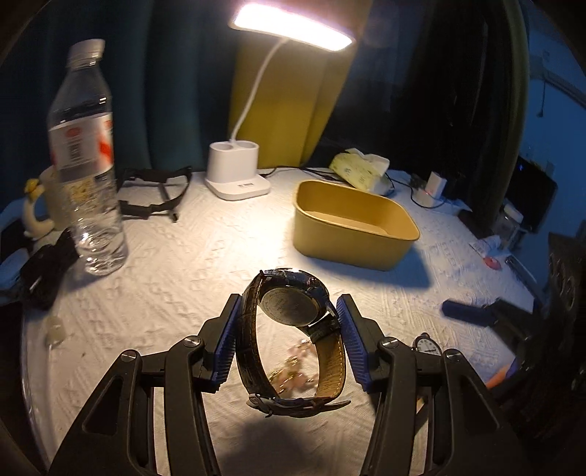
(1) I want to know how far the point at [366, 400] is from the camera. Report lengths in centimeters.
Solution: around 13.7 centimeters
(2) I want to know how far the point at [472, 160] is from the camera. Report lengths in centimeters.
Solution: around 74.7 centimeters
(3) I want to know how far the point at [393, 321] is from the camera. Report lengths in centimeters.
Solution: around 20.9 centimeters
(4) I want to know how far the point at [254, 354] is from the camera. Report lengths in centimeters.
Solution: around 8.6 centimeters
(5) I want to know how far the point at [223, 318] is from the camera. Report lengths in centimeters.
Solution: around 9.0 centimeters
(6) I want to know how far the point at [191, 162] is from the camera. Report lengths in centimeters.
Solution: around 39.6 centimeters
